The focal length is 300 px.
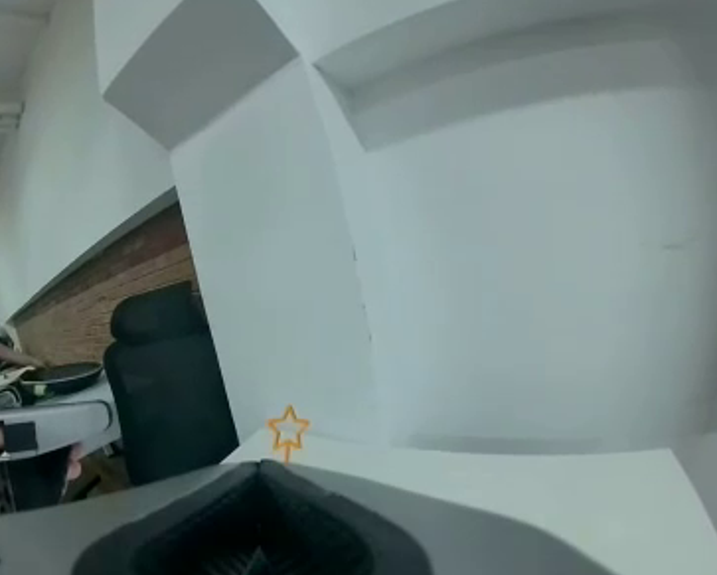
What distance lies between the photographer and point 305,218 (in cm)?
50.9

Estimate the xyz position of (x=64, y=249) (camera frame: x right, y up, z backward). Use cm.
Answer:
(-140.3, 23.2, -100.9)

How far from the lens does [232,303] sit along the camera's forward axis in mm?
601

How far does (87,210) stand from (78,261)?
36.0 cm

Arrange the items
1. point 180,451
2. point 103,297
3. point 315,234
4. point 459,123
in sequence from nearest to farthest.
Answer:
point 315,234 → point 459,123 → point 180,451 → point 103,297

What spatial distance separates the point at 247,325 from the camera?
59.3 centimetres

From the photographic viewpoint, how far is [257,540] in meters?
0.09

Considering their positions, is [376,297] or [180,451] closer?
[376,297]

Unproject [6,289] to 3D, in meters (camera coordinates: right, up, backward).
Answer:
(-3.580, 0.092, -1.749)

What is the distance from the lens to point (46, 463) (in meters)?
0.12

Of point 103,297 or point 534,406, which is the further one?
point 103,297

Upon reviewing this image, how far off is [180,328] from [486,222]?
811 mm

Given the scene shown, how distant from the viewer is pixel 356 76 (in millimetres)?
568

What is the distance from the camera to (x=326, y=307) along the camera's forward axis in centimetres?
52.3

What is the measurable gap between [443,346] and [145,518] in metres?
0.66

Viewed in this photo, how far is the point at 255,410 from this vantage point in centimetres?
62.6

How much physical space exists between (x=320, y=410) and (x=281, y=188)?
0.43 m

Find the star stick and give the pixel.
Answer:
[287,435]
